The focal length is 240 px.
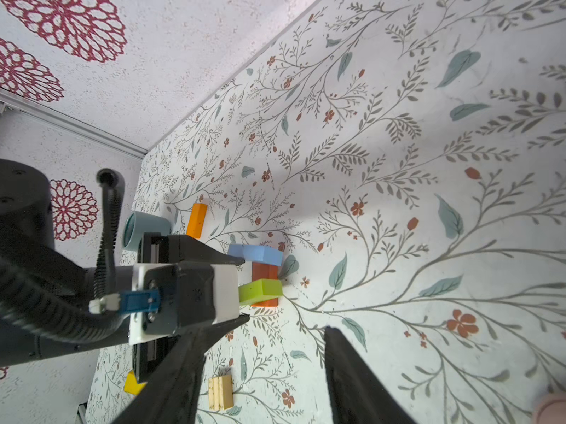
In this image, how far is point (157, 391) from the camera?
6.1cm

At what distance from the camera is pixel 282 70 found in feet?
1.184

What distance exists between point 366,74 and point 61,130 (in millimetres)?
875

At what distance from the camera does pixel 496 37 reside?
7.45 inches

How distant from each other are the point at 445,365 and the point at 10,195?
27.1 centimetres

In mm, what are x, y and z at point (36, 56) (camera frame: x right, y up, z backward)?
(-547, 324, -473)

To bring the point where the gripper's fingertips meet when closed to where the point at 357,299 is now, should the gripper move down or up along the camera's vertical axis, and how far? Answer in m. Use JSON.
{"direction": "down", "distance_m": 0.022}

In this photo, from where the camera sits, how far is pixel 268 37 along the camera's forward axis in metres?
0.436

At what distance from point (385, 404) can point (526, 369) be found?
0.142 m

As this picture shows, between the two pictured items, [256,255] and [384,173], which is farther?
[256,255]

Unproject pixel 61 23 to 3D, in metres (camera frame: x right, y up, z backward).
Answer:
(-0.425, 0.339, -0.410)

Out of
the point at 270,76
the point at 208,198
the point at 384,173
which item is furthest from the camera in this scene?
the point at 208,198

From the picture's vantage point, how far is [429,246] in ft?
0.614

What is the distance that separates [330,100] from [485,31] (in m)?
0.135

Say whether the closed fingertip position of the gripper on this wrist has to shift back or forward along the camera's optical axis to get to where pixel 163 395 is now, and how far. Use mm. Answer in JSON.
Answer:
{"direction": "back", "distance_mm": 35}

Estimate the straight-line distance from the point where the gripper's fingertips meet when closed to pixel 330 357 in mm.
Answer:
26

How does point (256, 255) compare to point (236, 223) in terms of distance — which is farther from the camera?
point (236, 223)

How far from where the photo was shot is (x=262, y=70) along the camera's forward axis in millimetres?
397

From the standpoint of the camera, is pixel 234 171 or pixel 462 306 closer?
pixel 462 306

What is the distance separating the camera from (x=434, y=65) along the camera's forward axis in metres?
0.214

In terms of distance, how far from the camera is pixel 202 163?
0.466 metres

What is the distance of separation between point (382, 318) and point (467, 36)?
225 millimetres

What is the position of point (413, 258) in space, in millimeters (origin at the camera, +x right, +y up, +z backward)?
(99, -33, -192)

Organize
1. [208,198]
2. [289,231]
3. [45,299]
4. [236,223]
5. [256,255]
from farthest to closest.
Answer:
[208,198] → [236,223] → [289,231] → [256,255] → [45,299]

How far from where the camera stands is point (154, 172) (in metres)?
0.654

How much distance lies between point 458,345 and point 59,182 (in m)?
0.933

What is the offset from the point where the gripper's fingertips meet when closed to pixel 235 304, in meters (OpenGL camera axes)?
(-0.021, -0.005, -0.048)
